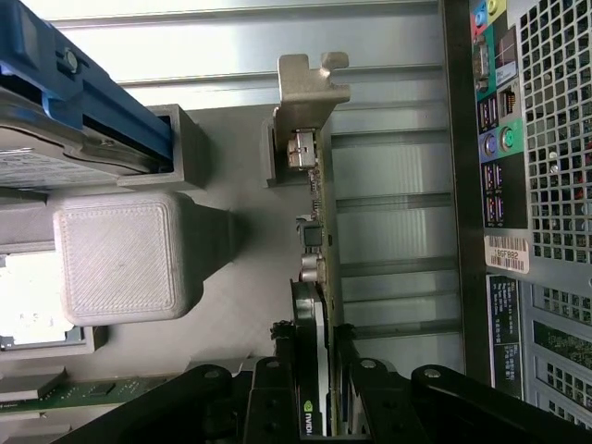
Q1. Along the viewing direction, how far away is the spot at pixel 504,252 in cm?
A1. 19.1 cm

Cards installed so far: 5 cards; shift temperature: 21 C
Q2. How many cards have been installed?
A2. 5 cards

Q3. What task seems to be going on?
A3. Handling a computer graphics card

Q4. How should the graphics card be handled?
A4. Gently, by its edges

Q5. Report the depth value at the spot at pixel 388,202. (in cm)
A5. 22.4 cm

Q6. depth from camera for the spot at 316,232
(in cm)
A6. 15.2 cm

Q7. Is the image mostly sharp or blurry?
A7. Sharp

